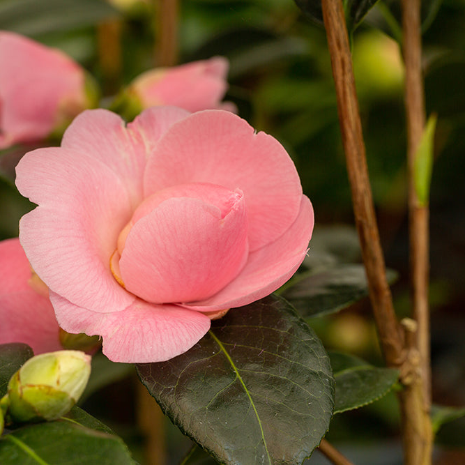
To grasp the pink camellia flower at (160, 226), what opening width is needed, in inches?
3.0 in
Sanity check: how long is the camellia petal at (76, 227) really, in inches?
1.7 in
Could you check which is nearer to the camera, the camellia petal at (76, 227) or the pink flower bud at (20, 88)?
the camellia petal
